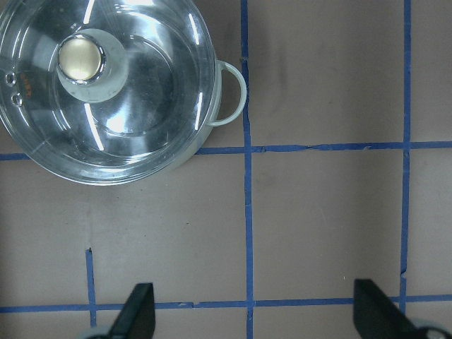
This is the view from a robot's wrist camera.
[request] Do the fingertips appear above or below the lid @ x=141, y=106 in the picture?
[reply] The fingertips appear below the lid @ x=141, y=106 in the picture.
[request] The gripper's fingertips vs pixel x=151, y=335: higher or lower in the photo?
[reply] In the photo, the gripper's fingertips appear higher than pixel x=151, y=335.
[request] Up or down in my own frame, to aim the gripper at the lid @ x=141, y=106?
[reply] It's up.
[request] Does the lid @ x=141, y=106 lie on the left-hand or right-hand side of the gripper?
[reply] For the lid @ x=141, y=106, it's left.
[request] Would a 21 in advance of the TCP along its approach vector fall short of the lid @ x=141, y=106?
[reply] No
